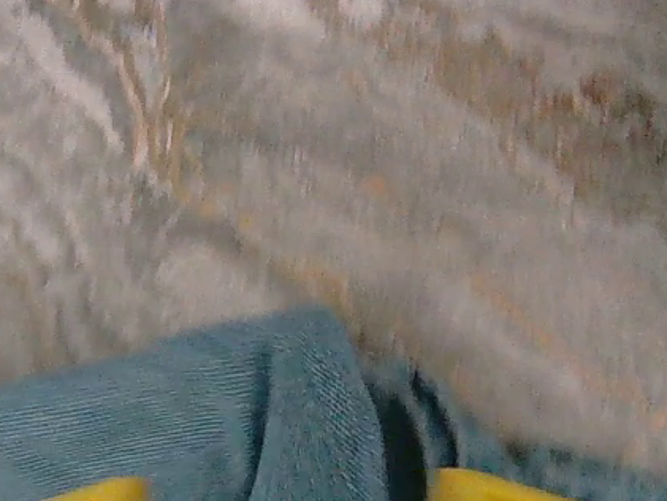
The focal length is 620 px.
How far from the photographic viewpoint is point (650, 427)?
204 mm

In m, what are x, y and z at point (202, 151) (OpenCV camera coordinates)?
(-0.048, -0.036, 0.225)

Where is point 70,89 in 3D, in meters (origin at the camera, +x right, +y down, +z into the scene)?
(-0.101, -0.062, 0.232)

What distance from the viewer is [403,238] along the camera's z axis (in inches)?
8.50

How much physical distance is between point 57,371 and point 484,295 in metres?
0.155

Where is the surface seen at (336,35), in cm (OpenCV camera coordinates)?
(0.1, -7.7, 22.4)

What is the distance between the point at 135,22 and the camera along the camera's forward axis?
0.232 m

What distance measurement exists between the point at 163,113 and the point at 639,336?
0.181 meters

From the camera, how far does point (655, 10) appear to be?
8.48 inches

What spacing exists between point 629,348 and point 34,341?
210mm

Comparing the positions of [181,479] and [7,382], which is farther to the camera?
[7,382]

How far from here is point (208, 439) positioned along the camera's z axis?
0.189 m

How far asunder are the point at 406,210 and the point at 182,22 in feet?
0.358

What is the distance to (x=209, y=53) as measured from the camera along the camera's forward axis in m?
0.228

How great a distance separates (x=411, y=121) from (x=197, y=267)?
0.300 feet

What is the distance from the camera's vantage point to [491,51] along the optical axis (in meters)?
0.219

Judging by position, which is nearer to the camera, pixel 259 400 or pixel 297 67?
pixel 259 400

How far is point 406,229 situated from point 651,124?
3.41 inches

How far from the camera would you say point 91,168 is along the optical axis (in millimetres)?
228

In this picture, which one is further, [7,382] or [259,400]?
[7,382]

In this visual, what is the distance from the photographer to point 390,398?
20.6 cm
